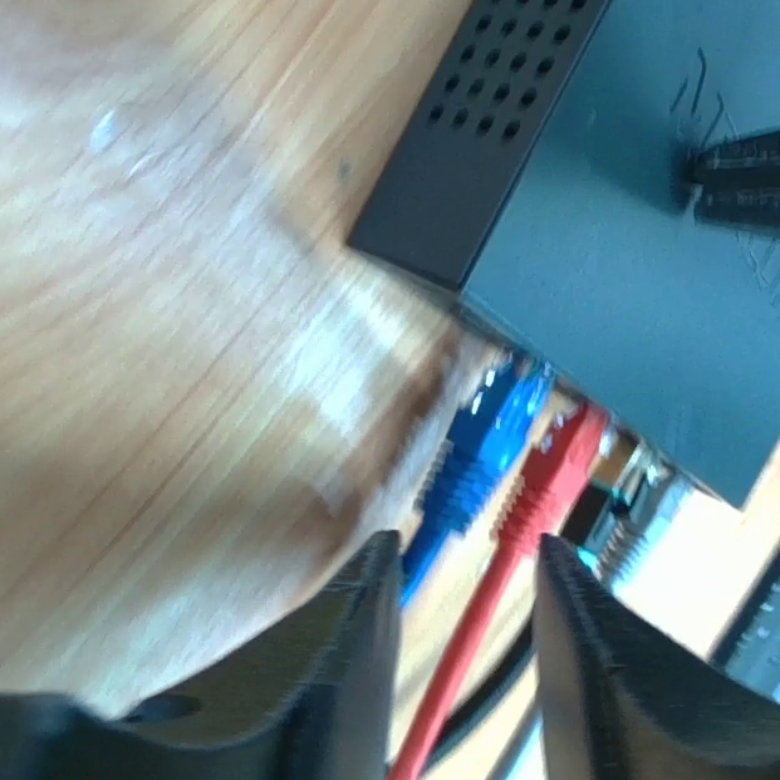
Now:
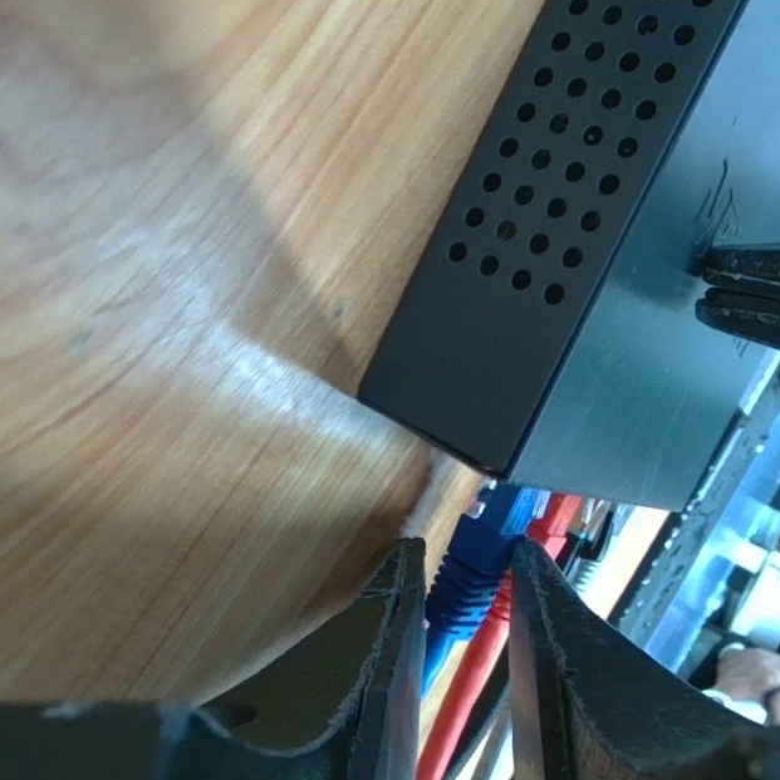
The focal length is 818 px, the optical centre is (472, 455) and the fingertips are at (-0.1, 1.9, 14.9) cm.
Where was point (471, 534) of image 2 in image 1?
[465, 427]
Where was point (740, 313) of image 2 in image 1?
[722, 197]
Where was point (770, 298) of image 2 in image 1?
[747, 175]
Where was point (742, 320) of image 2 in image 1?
[726, 206]
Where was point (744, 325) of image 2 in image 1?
[728, 212]
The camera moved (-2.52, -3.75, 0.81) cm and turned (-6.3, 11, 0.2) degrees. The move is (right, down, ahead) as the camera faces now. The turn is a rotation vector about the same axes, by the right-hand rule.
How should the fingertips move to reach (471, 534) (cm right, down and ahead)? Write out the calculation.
In image 1: (465, 427)
Lens distortion: small
With the camera's turn undone = (465, 427) rotated by (6.3, -11, -0.2) degrees = (304, 335)
Disparity in y = 335 − 534 = -199 px
Pixels from centre = 335 − 455 = -120 px
Depth = (focal length × move down − pixels from centre × move ahead) / disparity = (818 × (-3.75) − (-120) × 0.81) / (-199) = (-3067.5 − (-97.2)) / (-199) = -2970.3 / (-199) = 14.9 cm
Right of the camera = (x − centre x) × depth / focal length = (471 − 472) × 14.9 / 818 = 0.0 cm
Down from the camera = (y − centre y) × depth / focal length = (534 − 455) × 14.9 / 818 = 1.4 cm
Offset = (right, down, depth) − fingertips = (0.0, 1.4, 14.9) − (-0.1, 1.9, 14.9) = (0.1, -0.5, 0.0) cm
Would the fingertips close on that exact spot? yes
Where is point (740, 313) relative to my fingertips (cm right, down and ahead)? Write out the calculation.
In image 1: (722, 197)
Lens distortion: small
With the camera's turn undone = (722, 197) rotated by (6.3, -11, -0.2) degrees = (563, 106)
Disparity in y = 106 − 313 = -207 px
Pixels from centre = 106 − 455 = -349 px
Depth = (focal length × move down − pixels from centre × move ahead) / disparity = (818 × (-3.75) − (-349) × 0.81) / (-207) = (-3067.5 − (-282.69)) / (-207) = -2784.81 / (-207) = 13.5 cm
Right of the camera = (x − centre x) × depth / focal length = (740 − 472) × 13.5 / 818 = 4.4 cm
Down from the camera = (y − centre y) × depth / focal length = (313 − 455) × 13.5 / 818 = -2.3 cm
Offset = (right, down, depth) − fingertips = (4.4, -2.3, 13.5) − (-0.1, 1.9, 14.9) = (4.5, -4.2, -1.4) cm
Would the fingertips close on that exact spot? no
